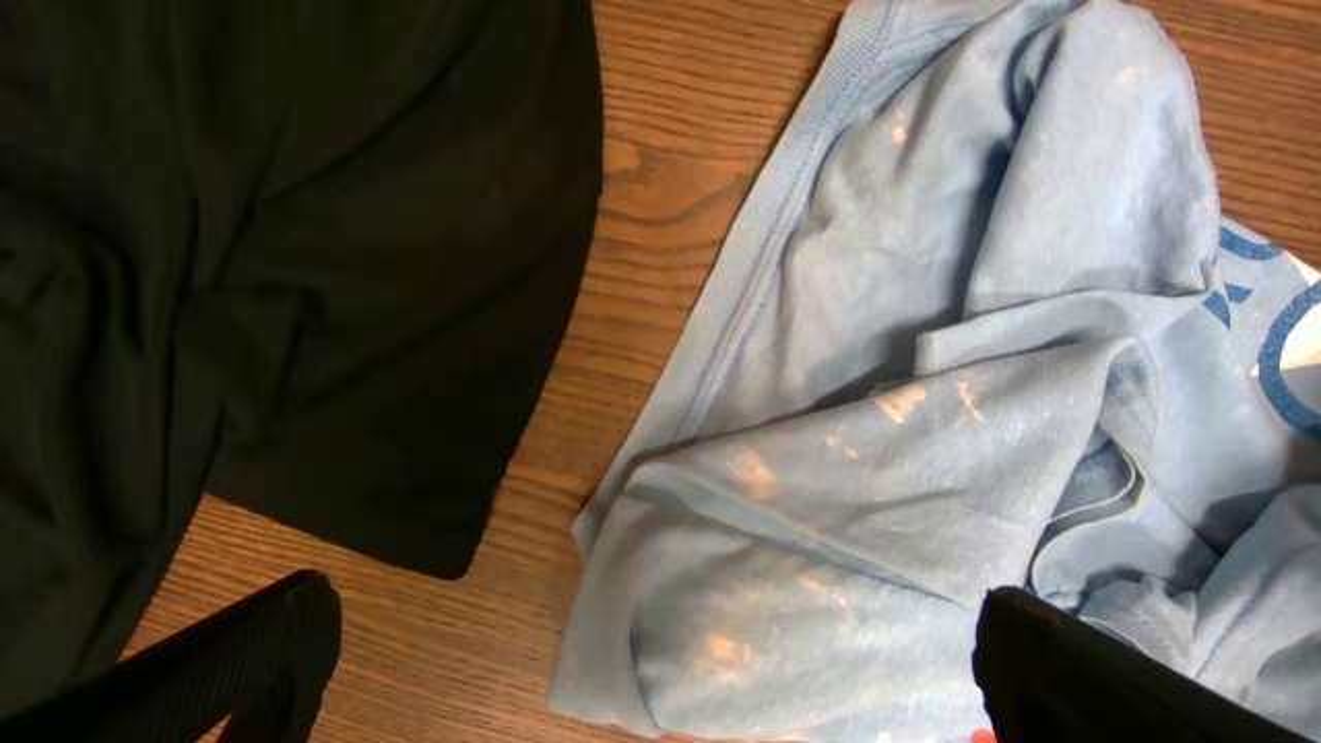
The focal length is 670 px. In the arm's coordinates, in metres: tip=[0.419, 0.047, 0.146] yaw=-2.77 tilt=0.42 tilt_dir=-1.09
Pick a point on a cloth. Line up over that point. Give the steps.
Cloth: at (983, 401)
Spot straight below the gripper: (679, 457)
Gap right in the image ≈ 0.091 m
Gap up in the image ≈ 0.022 m
Image right, in the arm's axes = (cos(yaw), sin(yaw)) = (cos(-2.77), sin(-2.77)) = (-0.932, -0.363)
Image up, in the arm's axes = (-sin(yaw), cos(yaw)) = (0.363, -0.932)
Move = gap right × image right + gap up × image up = 0.091 × (-0.932, -0.363) + 0.022 × (0.363, -0.932) = (-0.077, -0.054) m
Goal = tip + move = (0.419, 0.047) + (-0.077, -0.054) = (0.342, -0.007) m
Length of the move = √((-0.077)² + (-0.054)²) = 0.094 m
Already lined up (within 0.02 m)? 0.094 ≥ 0.02, so no
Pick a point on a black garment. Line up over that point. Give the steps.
Black garment: at (300, 168)
Spot straight below the gripper: (679, 457)
Gap right in the image ≈ -0.134 m
Gap up in the image ≈ 0.099 m
Image right, in the arm's axes = (cos(yaw), sin(yaw)) = (cos(-2.77), sin(-2.77)) = (-0.932, -0.363)
Image up, in the arm's axes = (-sin(yaw), cos(yaw)) = (0.363, -0.932)
Move = gap right × image right + gap up × image up = -0.134 × (-0.932, -0.363) + 0.099 × (0.363, -0.932) = (0.161, -0.044) m
Goal = tip + move = (0.419, 0.047) + (0.161, -0.044) = (0.580, 0.003) m
Length of the move = √(0.161² + (-0.044)²) = 0.167 m
Already lined up (within 0.02 m)? 0.167 ≥ 0.02, so no
